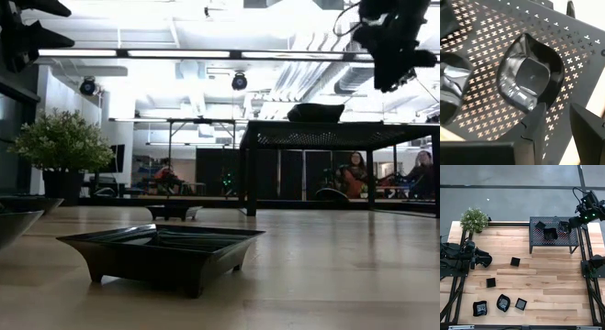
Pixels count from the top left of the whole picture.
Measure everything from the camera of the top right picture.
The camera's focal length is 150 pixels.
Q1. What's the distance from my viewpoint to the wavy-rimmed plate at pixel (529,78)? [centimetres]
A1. The wavy-rimmed plate at pixel (529,78) sits about 19.9cm away.

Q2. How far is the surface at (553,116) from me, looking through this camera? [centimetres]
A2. The surface at (553,116) sits about 20.3cm away.

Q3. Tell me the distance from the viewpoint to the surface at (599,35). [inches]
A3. 7.6in.

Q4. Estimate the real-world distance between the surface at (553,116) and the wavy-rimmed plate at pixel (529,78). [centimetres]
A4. Straight line: 6.2cm.

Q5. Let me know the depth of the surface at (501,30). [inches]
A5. Approximately 9.0in.

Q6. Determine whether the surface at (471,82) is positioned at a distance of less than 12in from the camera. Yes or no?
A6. yes

